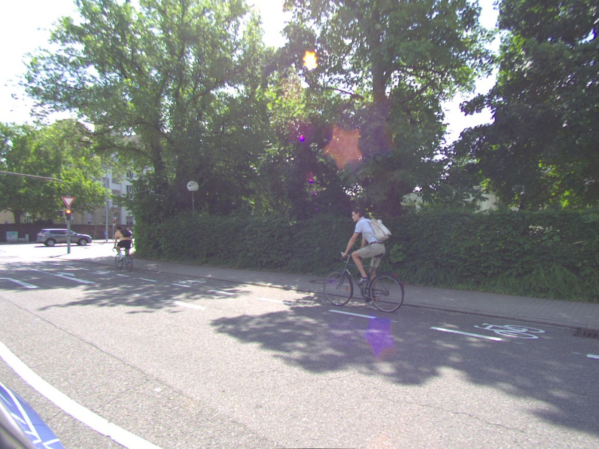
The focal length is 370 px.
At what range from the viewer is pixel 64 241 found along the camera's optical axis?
38140 mm

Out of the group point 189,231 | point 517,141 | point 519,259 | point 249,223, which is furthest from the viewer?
point 189,231

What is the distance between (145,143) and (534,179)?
20.3m

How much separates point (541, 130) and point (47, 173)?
65.7m

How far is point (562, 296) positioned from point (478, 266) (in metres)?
1.79

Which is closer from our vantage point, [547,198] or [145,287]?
[145,287]

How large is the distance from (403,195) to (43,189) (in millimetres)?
53790

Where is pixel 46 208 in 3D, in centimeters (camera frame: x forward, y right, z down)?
(5017, -3285, -199)

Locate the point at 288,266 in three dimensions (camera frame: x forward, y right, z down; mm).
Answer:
(13284, -376, 1444)

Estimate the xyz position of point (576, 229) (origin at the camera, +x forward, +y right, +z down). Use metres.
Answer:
(7.37, 5.65, 0.11)

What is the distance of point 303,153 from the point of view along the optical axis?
40.7ft

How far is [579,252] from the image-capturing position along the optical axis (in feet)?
24.1

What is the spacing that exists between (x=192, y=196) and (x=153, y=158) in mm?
4001

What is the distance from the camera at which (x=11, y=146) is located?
5463cm

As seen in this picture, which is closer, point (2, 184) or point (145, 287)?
point (145, 287)

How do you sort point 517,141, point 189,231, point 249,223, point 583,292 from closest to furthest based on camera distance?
point 583,292, point 517,141, point 249,223, point 189,231

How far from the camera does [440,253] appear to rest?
9385mm

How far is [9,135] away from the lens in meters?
51.5

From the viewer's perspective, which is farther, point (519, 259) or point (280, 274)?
point (280, 274)

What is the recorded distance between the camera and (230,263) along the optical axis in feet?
50.4

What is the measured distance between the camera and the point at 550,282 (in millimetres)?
7661

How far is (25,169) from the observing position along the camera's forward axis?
55.8 metres

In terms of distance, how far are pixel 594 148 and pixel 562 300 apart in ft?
15.5
